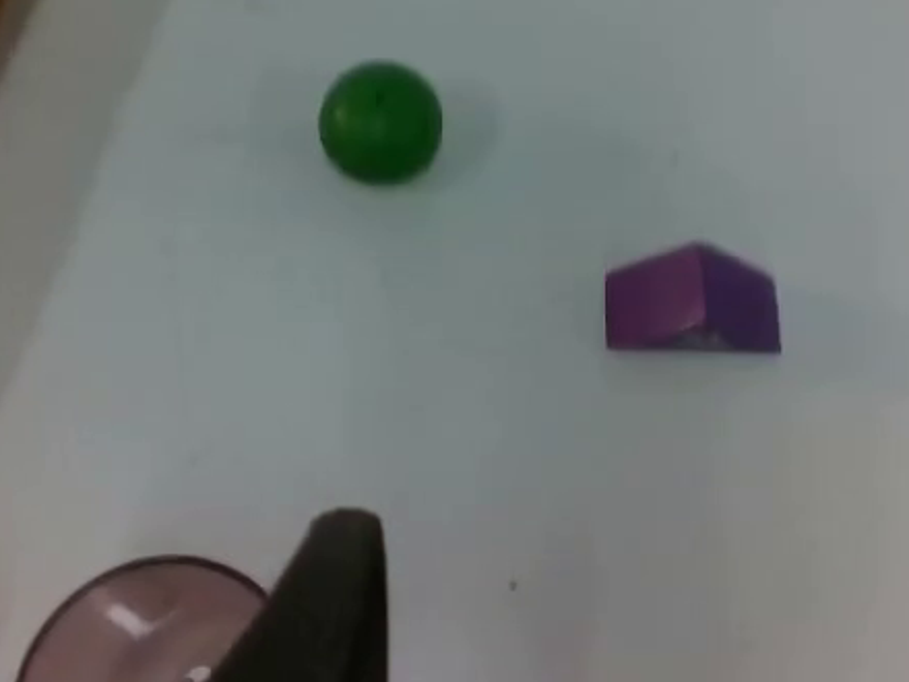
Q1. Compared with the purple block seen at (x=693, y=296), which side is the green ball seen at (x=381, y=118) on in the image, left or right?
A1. Left

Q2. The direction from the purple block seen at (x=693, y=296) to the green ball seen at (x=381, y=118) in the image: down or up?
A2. Up

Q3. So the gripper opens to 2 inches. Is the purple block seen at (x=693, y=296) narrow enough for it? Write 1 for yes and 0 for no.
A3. 1

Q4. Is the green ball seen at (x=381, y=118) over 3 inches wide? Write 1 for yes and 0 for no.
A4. 0

